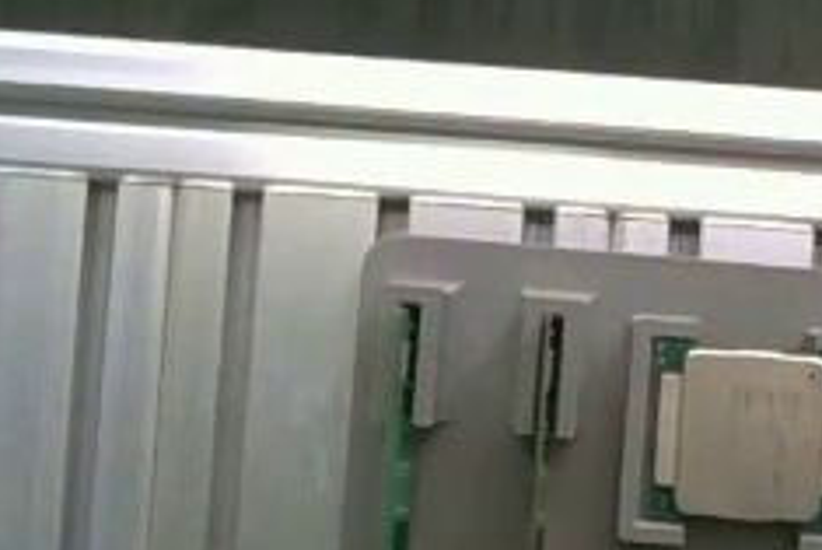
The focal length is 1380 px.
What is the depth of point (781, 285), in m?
0.373
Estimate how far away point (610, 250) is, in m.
0.381
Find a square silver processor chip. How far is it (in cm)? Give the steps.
Location: (750, 439)
Opposite edges: (750, 352), (750, 520)
Size in pixels = 520 − 352 = 168 px
Real size ≈ 4.3 cm
Distance from the camera = focal length × real size ÷ size in pixels = 1380 × 4.3 ÷ 168 = 35.3 cm
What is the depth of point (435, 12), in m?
1.219
